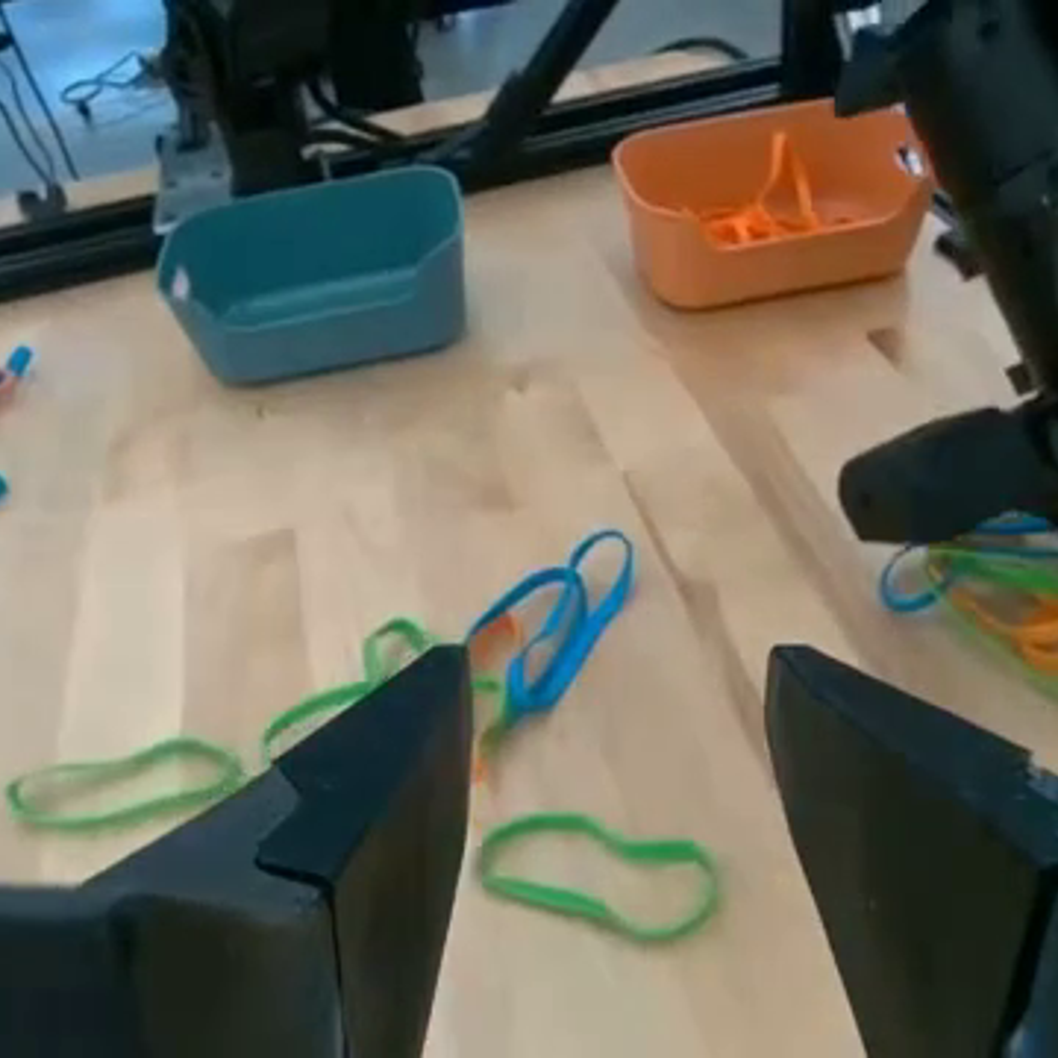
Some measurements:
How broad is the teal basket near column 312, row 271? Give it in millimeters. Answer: Probably around 144 mm.
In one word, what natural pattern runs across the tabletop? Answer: Woodgrain
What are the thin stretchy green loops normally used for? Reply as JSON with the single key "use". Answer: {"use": "holding or bundling things together"}
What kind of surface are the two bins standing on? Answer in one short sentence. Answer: They are standing on a light wooden tabletop.
